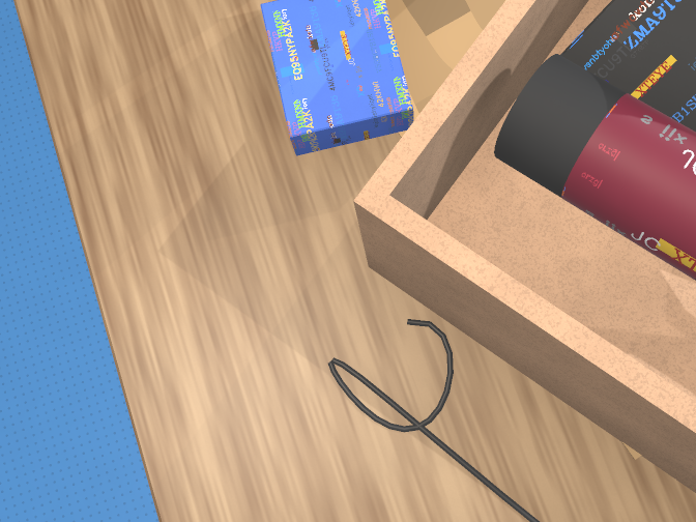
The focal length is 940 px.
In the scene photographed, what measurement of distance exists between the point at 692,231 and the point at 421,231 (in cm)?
12.4

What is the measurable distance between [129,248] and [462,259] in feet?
0.75

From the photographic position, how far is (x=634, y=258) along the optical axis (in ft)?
1.75

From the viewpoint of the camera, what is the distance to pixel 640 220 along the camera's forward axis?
43.5cm

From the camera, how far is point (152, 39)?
1.954 ft

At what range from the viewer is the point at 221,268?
0.55 m

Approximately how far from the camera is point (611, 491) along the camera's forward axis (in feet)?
1.65

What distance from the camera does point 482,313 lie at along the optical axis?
1.506 feet

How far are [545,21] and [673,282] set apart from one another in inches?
6.43

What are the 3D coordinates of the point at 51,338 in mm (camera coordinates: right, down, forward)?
(-468, 122, 1508)

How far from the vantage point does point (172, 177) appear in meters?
0.57

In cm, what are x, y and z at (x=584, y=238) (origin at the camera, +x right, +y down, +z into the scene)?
(13.6, -1.3, 53.8)

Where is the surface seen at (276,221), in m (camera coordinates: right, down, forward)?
(-0.042, -0.024, 0.558)

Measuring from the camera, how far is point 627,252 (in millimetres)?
534

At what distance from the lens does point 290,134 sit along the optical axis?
1.763 ft

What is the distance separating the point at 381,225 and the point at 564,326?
3.75 inches
